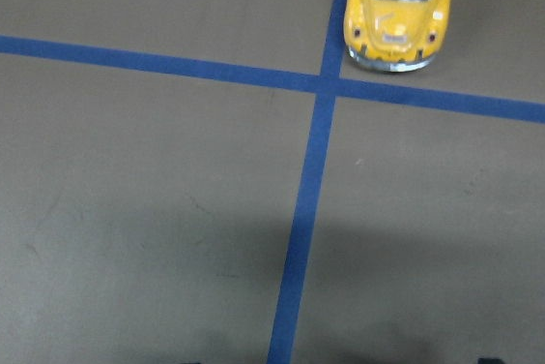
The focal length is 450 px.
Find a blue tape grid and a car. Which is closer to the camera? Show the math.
Blue tape grid: at (325, 85), depth ≈ 22.6 cm
Car: at (396, 18), depth ≈ 20.0 cm
Comparison: 20.0 < 22.6
Closer to the camera: car
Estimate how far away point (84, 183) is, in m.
0.223
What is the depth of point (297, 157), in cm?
21.8
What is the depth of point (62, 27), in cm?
24.5
